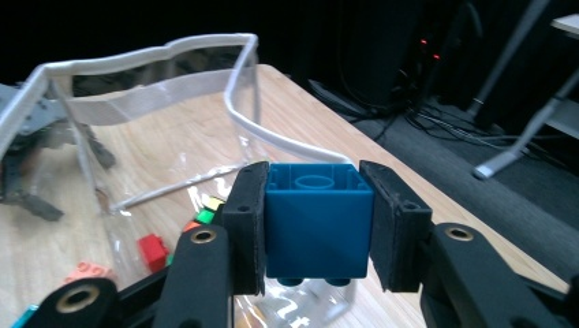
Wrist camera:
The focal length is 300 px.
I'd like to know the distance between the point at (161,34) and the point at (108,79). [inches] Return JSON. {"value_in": 41.1}
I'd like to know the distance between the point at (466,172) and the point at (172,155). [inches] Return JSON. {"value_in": 60.1}
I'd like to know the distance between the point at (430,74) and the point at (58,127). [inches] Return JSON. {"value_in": 60.4}
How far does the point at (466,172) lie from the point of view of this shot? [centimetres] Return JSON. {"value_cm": 152.0}
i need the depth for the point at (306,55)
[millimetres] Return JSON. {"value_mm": 1628}
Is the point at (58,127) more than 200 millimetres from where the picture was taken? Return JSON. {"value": true}
